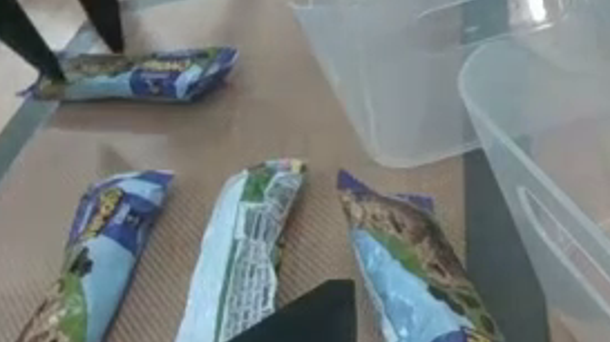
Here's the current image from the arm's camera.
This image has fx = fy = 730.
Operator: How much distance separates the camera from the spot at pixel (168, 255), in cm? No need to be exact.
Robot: 31
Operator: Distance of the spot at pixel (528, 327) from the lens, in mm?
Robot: 218
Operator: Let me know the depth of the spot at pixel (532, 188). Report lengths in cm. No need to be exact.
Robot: 17
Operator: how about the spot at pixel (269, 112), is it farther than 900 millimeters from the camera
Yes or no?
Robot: No
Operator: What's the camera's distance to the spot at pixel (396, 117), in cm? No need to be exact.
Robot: 29
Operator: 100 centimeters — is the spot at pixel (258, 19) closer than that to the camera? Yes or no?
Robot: Yes
